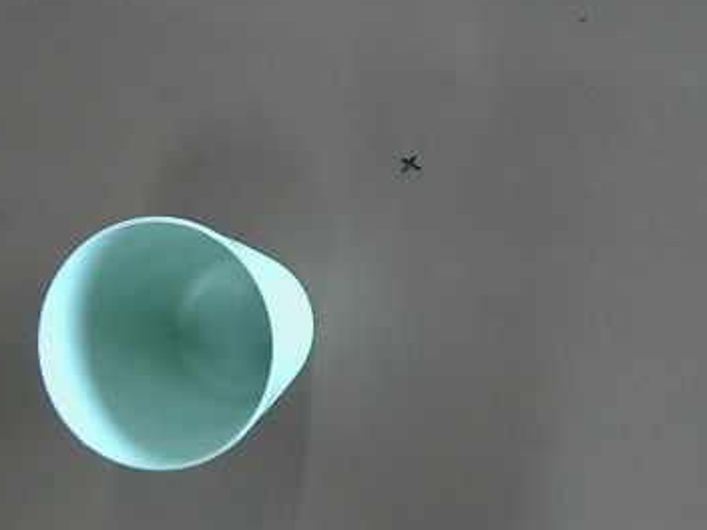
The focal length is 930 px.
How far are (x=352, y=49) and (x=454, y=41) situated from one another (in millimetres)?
40

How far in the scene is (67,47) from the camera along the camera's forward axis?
1.259 ft

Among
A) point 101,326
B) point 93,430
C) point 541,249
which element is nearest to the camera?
point 93,430

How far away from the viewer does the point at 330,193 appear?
1.185ft

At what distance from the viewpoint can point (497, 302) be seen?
1.141 feet

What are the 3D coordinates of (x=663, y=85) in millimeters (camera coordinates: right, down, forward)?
(115, -67, 335)

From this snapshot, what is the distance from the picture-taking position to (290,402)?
364 mm

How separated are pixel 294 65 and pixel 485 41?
0.246 feet

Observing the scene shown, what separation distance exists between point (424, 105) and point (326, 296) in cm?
8.3

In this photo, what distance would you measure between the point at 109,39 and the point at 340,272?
0.437ft

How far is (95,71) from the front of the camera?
0.381 m

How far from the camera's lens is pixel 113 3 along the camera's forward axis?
38.0cm

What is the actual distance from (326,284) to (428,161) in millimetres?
62

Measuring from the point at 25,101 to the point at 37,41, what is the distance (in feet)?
0.082

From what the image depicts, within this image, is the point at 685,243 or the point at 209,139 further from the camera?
the point at 209,139

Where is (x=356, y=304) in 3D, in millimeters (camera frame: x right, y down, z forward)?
(1, 15, 359)

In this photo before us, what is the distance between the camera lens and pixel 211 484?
0.371 meters

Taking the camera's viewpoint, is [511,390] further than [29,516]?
No

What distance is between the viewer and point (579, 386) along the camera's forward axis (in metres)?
0.341

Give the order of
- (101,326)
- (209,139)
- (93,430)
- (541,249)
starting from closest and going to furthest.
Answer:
(93,430) < (101,326) < (541,249) < (209,139)

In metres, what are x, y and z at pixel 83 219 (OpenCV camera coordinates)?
(-0.108, -0.018, 0.382)

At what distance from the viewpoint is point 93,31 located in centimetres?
38.2
